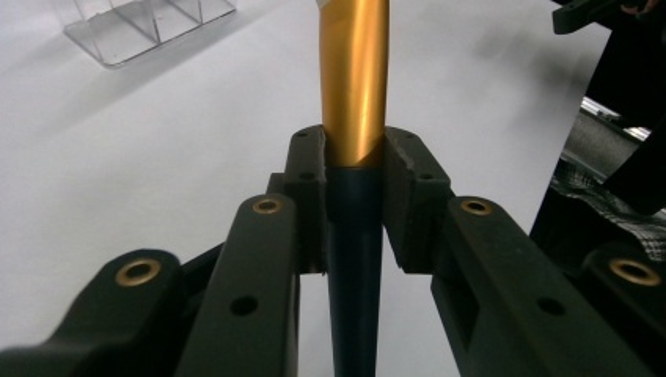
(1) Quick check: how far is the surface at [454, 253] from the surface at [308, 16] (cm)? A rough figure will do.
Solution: 32 cm
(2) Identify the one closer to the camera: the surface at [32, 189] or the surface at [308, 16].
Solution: the surface at [32, 189]
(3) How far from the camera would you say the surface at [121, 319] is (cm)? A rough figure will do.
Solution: 5 cm
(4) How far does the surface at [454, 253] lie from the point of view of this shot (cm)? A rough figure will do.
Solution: 7 cm
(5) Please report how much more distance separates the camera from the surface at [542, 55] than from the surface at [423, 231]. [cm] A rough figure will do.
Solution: 29 cm
